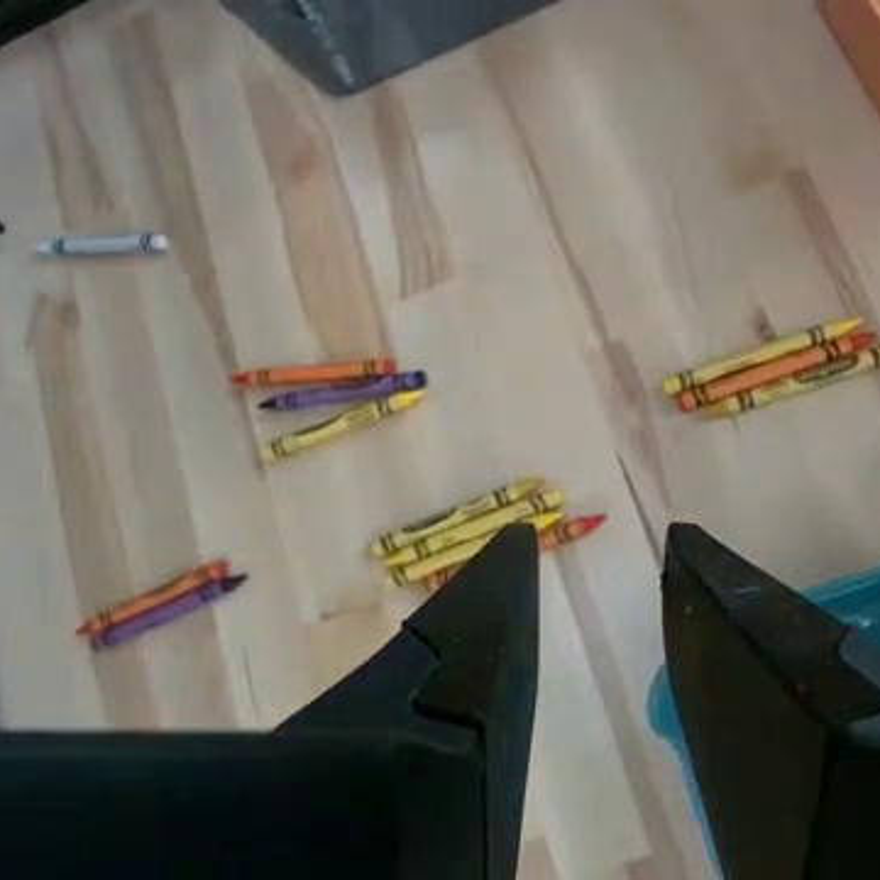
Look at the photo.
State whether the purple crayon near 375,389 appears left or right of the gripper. Left, that's it.
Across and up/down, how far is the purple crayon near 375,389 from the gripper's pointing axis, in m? Shift 0.095 m left and 0.064 m down.
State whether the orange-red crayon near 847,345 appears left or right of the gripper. Right, that's it.
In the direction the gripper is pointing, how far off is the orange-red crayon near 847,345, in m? Roughly 0.247 m.
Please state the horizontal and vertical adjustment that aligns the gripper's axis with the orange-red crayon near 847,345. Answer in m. You'd move 0.125 m right and 0.031 m down.
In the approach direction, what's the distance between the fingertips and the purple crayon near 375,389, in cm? The purple crayon near 375,389 is 28.8 cm ahead.
